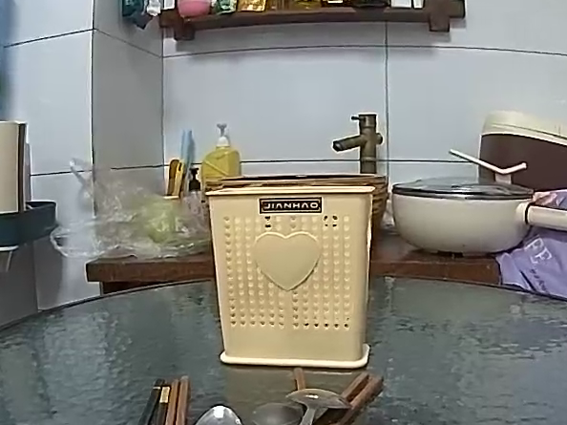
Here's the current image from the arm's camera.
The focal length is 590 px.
- After a pan to centre the pot at (458,218) that goes twice as far as needed, on which side of centre does the pot at (458,218) end up, left or right?
- Left.
- Which side edge of the image, left or right, would the pot at (458,218) reach first if pushed sideways along the shortest route out?
- Right.
